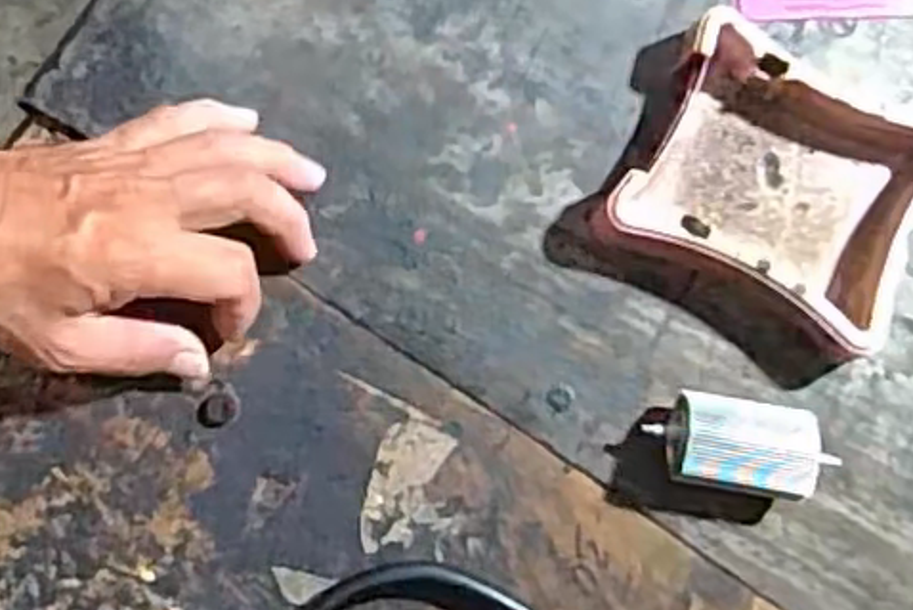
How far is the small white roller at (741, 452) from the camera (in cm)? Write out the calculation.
Endpoints: (640, 430), (841, 465)
Actual size ≈ 8.0 cm
Size in pixels = √((841 − 640)² + (465 − 430)²) = 204 px
Focal length ≈ 1080 px
Distance = focal length × actual size / size in pixels = 1080 × 8.0 / 204 = 42.4 cm
